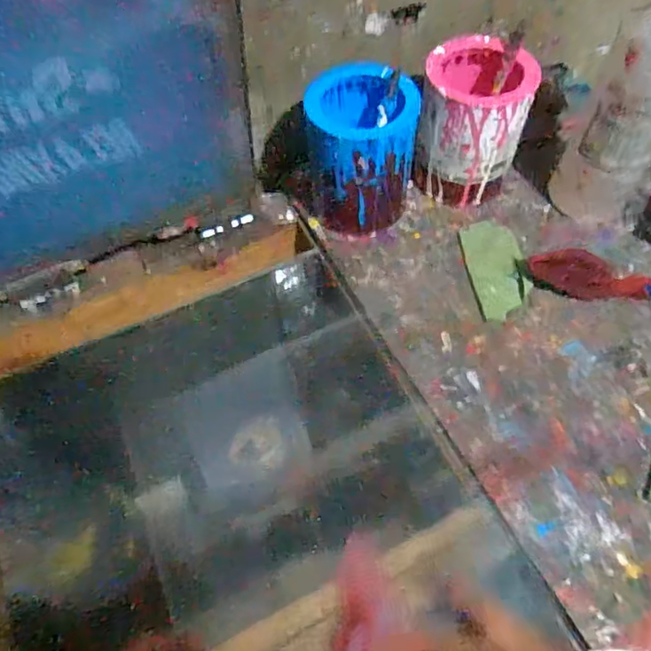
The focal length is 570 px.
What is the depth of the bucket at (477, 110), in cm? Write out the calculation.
Edges: (497, 36), (438, 201)
True span ≈ 19.0 cm
Span in pixels = √((497 − 438)² + (201 − 36)²) = 175 px
Distance from the camera = focal length × true span ÷ span in pixels = 570 × 19.0 ÷ 175 = 61.9 cm
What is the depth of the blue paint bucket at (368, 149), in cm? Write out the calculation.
Edges: (362, 61), (361, 235)
True span ≈ 18.2 cm
Span in pixels = √((362 − 361)² + (235 − 61)²) = 174 px
Distance from the camera = focal length × true span ÷ span in pixels = 570 × 18.2 ÷ 174 = 59.6 cm
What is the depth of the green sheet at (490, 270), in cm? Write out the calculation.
Edges: (474, 223), (504, 319)
True span ≈ 10.5 cm
Span in pixels = √((504 − 474)² + (319 − 223)²) = 101 px
Distance from the camera = focal length × true span ÷ span in pixels = 570 × 10.5 ÷ 101 = 59.3 cm
